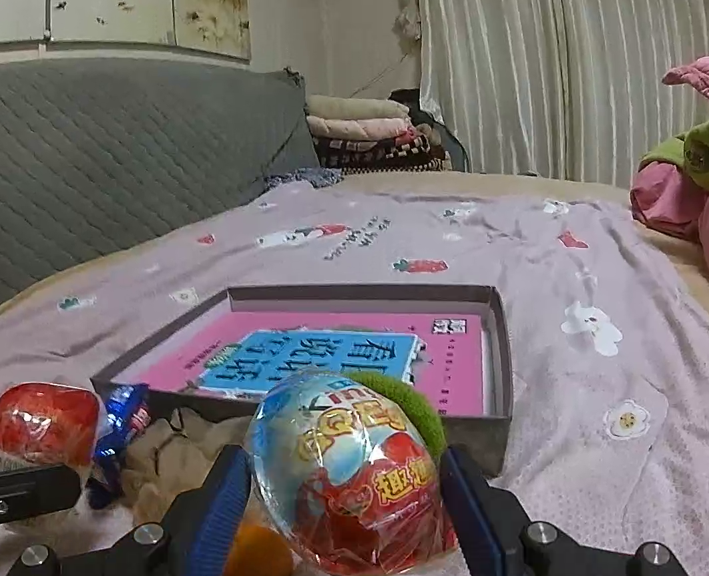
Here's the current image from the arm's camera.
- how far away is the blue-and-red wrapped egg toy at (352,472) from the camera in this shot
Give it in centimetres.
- 9.2 cm
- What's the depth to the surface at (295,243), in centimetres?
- 70.8 cm
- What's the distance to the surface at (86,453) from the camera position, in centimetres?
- 13.7 cm
